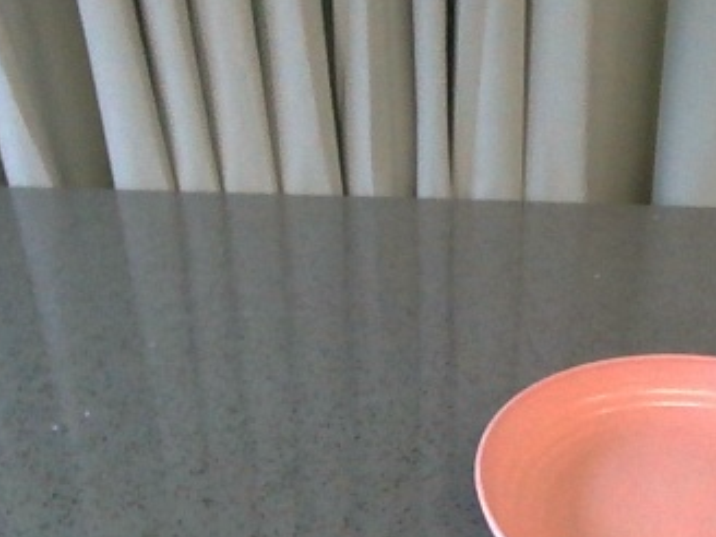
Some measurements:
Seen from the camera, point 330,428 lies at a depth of 41 centimeters.
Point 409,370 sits 47 centimeters from the camera.
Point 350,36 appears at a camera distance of 69 centimeters.
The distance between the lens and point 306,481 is 38 centimeters.
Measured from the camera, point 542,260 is 61 centimeters away.
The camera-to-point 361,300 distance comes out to 55 centimeters.
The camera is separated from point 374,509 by 35 centimeters.
